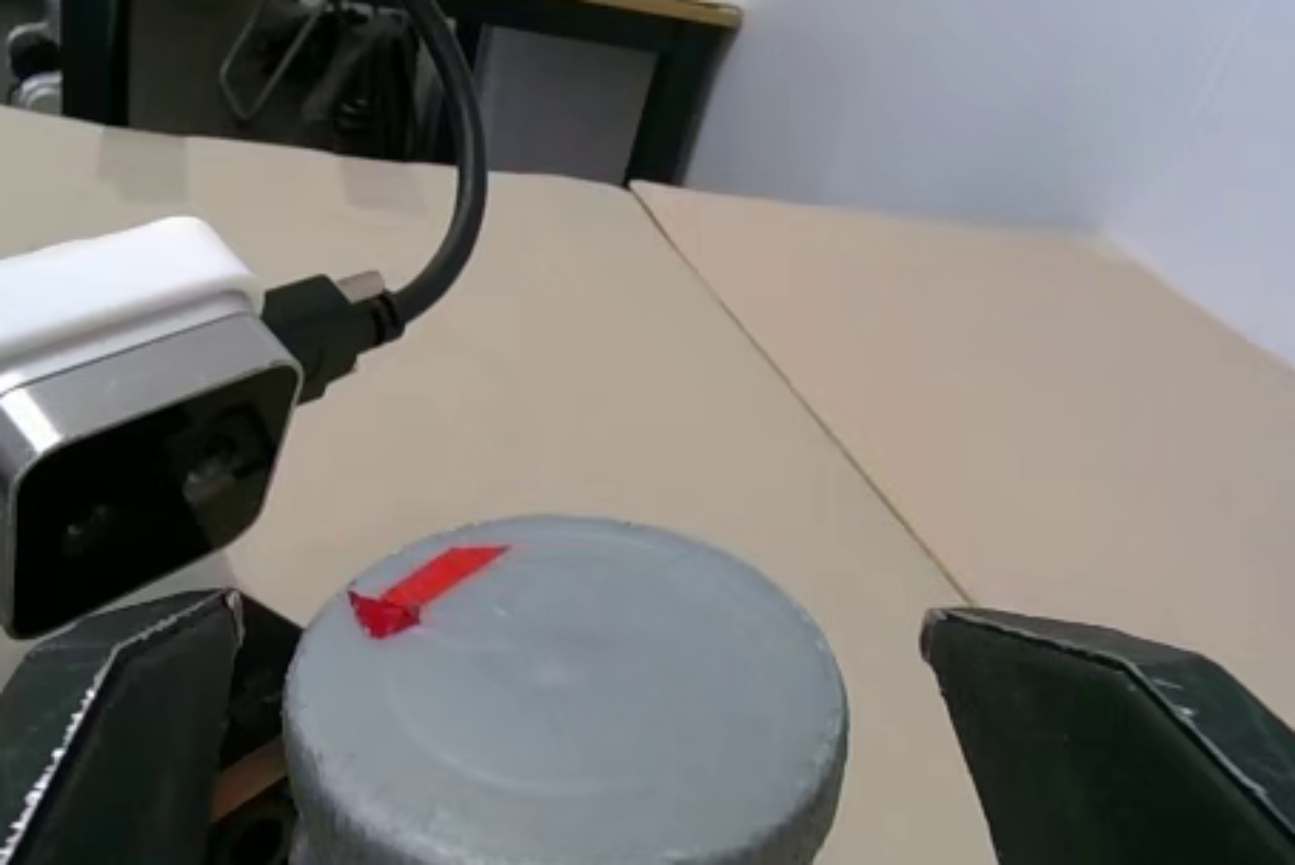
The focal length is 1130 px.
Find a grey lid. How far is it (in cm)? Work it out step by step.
Pixel: (589, 766)
Endpoints: (286, 739), (845, 739)
Apparent size = 845 - 286 = 559 px
True size ≈ 4.6 cm
Distance from the camera = focal length · true size / apparent size = 1130 · 4.6 / 559 = 9.3 cm
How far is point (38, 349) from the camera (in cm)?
12.7
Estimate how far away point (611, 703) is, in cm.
9.3
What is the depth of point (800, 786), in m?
0.087
